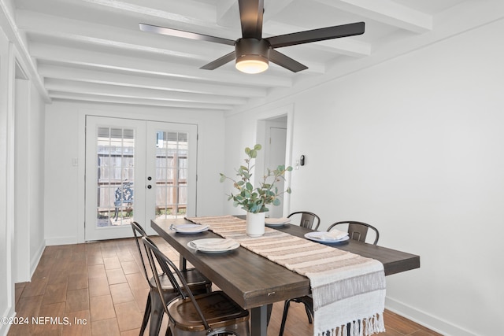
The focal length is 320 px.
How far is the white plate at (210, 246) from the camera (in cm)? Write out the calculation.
Edge pixels: (187, 245), (239, 245)
Real size ≈ 30.3 cm
Size in pixels = 239 − 187 = 52 px
Depth = focal length × real size / size in pixels = 320 × 30.3 / 52 = 186.5 cm
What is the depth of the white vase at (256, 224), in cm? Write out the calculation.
Edge pixels: (256, 212), (256, 237)
Real size ≈ 16.5 cm
Size in pixels = 237 − 212 = 25 px
Depth = focal length × real size / size in pixels = 320 × 16.5 / 25 = 211.2 cm
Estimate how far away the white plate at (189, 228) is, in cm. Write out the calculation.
Edge pixels: (170, 228), (209, 228)
Real size ≈ 28.1 cm
Size in pixels = 209 − 170 = 39 px
Depth = focal length × real size / size in pixels = 320 × 28.1 / 39 = 230.6 cm
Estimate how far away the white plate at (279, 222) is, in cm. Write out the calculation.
Edge pixels: (264, 222), (290, 222)
Real size ≈ 21.3 cm
Size in pixels = 290 − 264 = 26 px
Depth = focal length × real size / size in pixels = 320 × 21.3 / 26 = 262.2 cm
